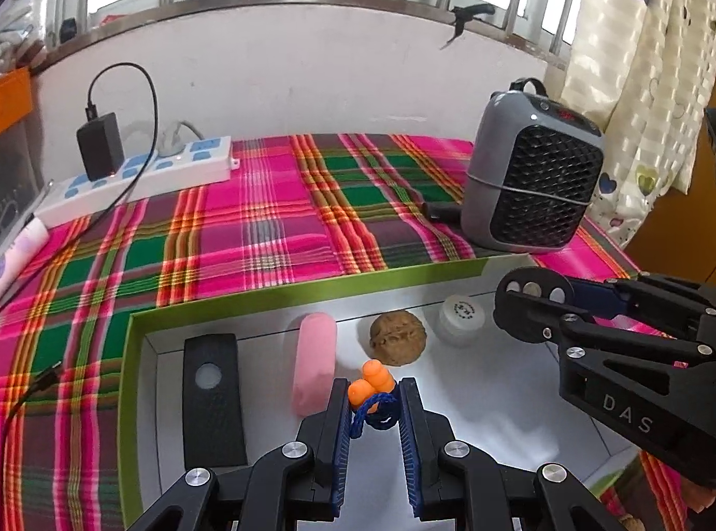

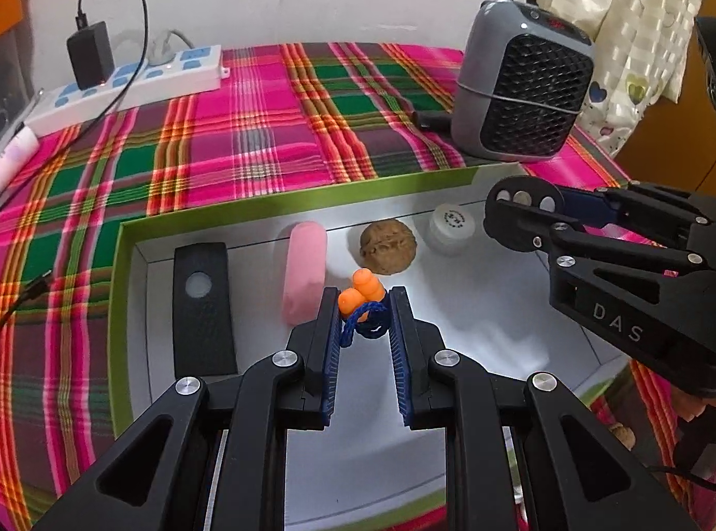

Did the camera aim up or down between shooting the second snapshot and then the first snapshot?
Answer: up
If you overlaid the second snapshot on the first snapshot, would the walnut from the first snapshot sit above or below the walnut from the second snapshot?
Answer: below
